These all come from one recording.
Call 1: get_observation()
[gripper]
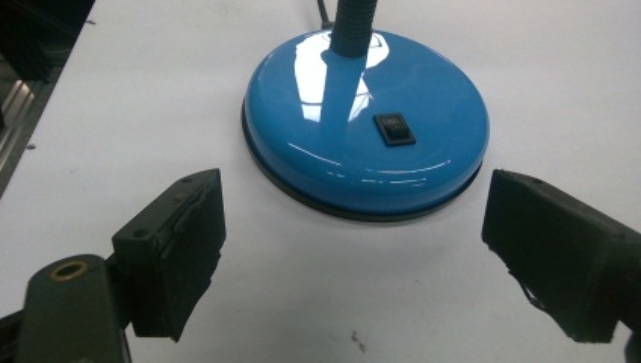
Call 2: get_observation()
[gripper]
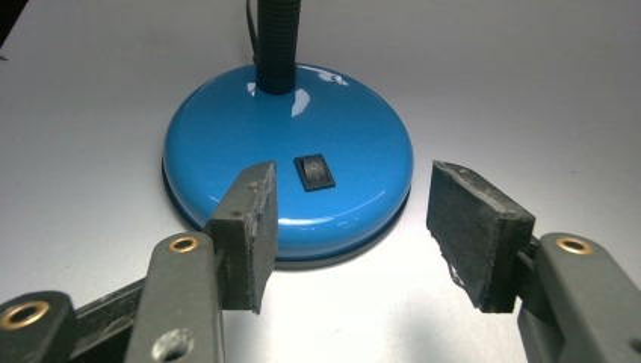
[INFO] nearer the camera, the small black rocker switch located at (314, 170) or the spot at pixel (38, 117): the small black rocker switch located at (314, 170)
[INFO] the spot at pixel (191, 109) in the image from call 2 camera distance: 0.181 metres
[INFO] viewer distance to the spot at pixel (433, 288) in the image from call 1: 0.142 metres
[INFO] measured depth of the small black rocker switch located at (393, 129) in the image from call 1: 0.162 metres
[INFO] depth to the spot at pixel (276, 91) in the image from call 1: 0.176 metres
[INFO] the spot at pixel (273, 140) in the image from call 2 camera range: 0.174 metres
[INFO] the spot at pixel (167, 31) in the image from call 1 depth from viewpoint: 0.245 metres
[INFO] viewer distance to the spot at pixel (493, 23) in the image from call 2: 0.368 metres
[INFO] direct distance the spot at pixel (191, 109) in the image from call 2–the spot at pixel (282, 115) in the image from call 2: 0.050 metres
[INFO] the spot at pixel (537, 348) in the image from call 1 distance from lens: 0.131 metres
